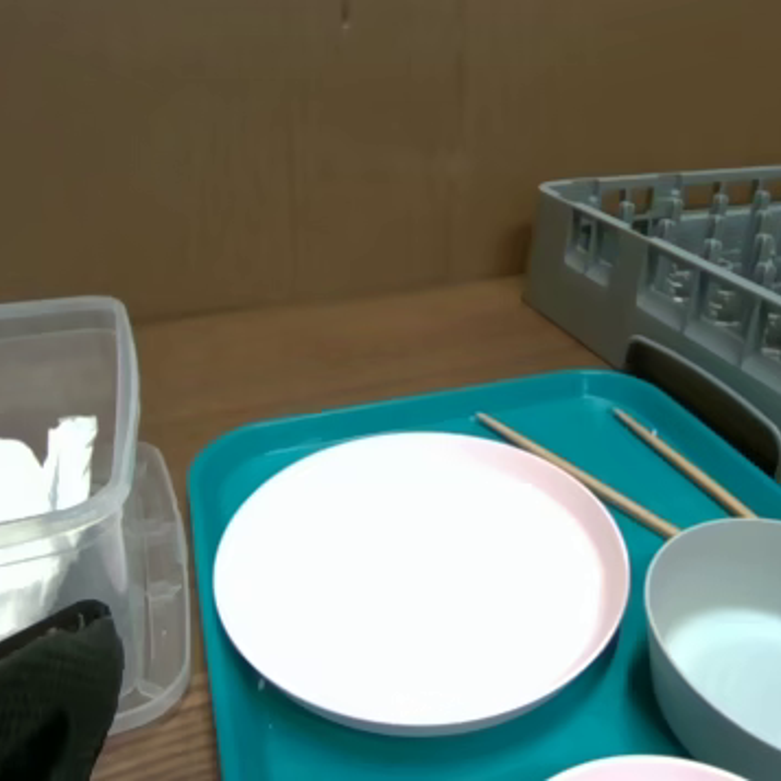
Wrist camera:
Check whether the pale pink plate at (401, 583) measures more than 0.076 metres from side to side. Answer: yes
